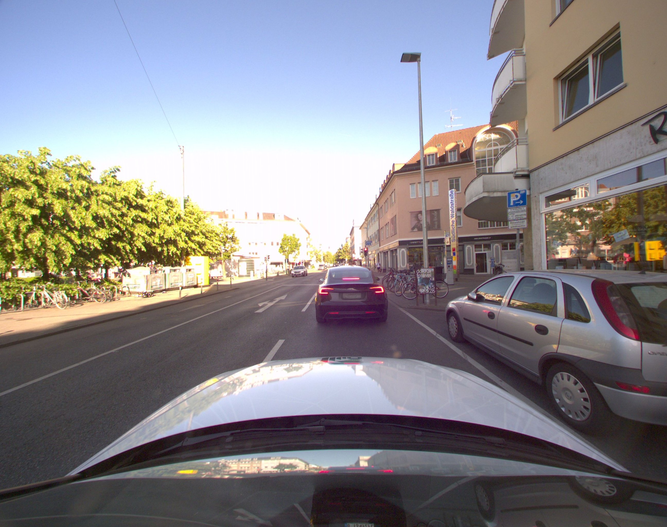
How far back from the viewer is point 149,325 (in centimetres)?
696

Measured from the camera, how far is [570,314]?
92.9 inches

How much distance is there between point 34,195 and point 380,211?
3484cm

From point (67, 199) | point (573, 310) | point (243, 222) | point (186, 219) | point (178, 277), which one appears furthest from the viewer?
point (243, 222)

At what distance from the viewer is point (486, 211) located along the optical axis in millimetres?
11762

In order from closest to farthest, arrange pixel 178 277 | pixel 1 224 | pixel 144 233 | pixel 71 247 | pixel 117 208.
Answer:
pixel 1 224 → pixel 71 247 → pixel 117 208 → pixel 144 233 → pixel 178 277

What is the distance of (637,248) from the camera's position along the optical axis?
5.83 m

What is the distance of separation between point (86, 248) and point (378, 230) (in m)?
34.4

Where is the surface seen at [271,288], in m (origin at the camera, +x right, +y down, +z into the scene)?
(-4.62, 1.79, 17.29)

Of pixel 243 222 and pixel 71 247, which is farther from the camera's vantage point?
pixel 243 222

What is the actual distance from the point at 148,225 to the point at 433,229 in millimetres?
24270

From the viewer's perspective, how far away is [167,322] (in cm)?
733

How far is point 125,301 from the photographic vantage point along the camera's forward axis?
12.5m

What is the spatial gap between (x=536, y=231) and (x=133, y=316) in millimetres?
14509

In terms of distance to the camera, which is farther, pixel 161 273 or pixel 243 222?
pixel 243 222

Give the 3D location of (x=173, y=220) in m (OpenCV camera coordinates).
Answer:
(-11.83, -2.90, 17.88)

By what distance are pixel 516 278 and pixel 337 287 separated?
137 inches

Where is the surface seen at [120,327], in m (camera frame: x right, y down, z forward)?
(-6.18, 1.83, 7.07)

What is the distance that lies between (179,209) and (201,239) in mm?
2855

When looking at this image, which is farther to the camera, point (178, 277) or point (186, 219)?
point (186, 219)

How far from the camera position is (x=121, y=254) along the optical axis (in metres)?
14.2

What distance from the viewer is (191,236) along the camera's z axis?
19723 mm

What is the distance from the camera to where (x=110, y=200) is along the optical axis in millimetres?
12511
